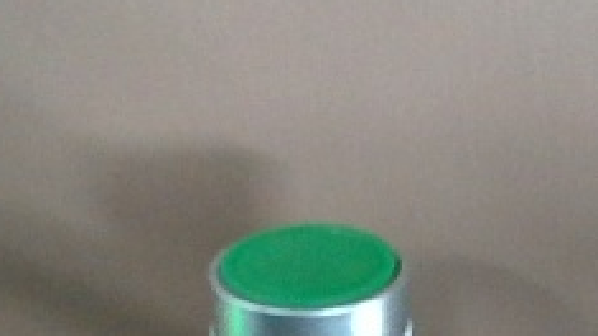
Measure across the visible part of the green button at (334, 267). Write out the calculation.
True span ≈ 2.5 cm
Opposite edges: (220, 267), (398, 267)
Span in the image = 398 − 220 = 178 px
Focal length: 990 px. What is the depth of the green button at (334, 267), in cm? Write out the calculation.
Depth = focal length × true span / span in the image = 990 × 2.5 / 178 = 13.9 cm
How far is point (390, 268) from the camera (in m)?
0.136
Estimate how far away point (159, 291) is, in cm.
18.5
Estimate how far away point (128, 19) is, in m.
0.170
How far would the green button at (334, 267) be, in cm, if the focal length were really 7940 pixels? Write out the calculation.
Depth = focal length × true span / span in the image = 7940 × 2.5 / 178 = 111.5 cm
